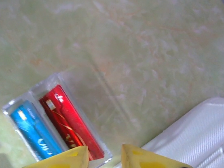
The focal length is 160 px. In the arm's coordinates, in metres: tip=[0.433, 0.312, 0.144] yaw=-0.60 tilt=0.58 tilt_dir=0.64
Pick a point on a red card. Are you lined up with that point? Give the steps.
Red card: at (68, 125)
Where the gripper would land: (91, 135)
Gap right in the image ≈ -0.022 m
Gap up in the image ≈ 0.009 m
Image right, in the arm's axes = (cos(yaw), sin(yaw)) = (cos(-0.60), sin(-0.60)) = (0.825, -0.565)
Image up, in the arm's axes = (-sin(yaw), cos(yaw)) = (0.565, 0.825)
Move = gap right · image right + gap up · image up = -0.022 · (0.825, -0.565) + 0.009 · (0.565, 0.825) = (-0.013, 0.020) m
Goal = tip + move = (0.433, 0.312) + (-0.013, 0.020) = (0.420, 0.332) m
Length of the move = √((-0.013)² + 0.020²) = 0.024 m
Lined up (within 0.02 m)? 0.024 ≥ 0.02, so no
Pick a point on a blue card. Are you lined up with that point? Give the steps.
Blue card: at (38, 133)
Where the gripper would land: (91, 135)
Gap right in the image ≈ -0.055 m
Gap up in the image ≈ 0.001 m
Image right, in the arm's axes = (cos(yaw), sin(yaw)) = (cos(-0.60), sin(-0.60)) = (0.825, -0.565)
Image up, in the arm's axes = (-sin(yaw), cos(yaw)) = (0.565, 0.825)
Move = gap right · image right + gap up · image up = -0.055 · (0.825, -0.565) + 0.001 · (0.565, 0.825) = (-0.045, 0.032) m
Goal = tip + move = (0.433, 0.312) + (-0.045, 0.032) = (0.388, 0.344) m
Length of the move = √((-0.045)² + 0.032²) = 0.055 m
Lined up (within 0.02 m)? 0.055 ≥ 0.02, so no
